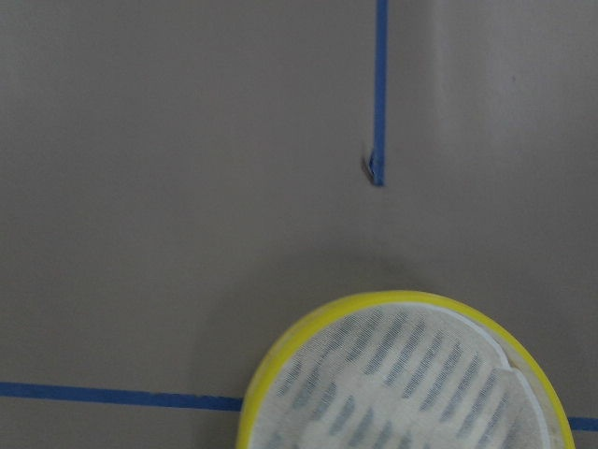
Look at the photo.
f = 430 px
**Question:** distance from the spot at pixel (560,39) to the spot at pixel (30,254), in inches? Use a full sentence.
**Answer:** The estimated distance from the spot at pixel (30,254) to the spot at pixel (560,39) is 19.1 in.

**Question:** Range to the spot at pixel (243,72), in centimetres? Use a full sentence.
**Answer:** The spot at pixel (243,72) has a depth from the camera of 36.6 cm.

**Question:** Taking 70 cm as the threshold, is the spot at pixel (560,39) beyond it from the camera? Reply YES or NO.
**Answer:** NO

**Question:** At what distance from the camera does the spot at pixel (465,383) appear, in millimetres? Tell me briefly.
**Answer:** The spot at pixel (465,383) sits 311 mm from the camera.

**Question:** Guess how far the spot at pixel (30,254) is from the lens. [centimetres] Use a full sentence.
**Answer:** Relative to the camera, the spot at pixel (30,254) sits at a depth of 33.4 cm.

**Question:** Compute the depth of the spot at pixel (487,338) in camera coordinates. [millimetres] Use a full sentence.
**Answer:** The z-distance from the camera to the spot at pixel (487,338) is 302 mm.

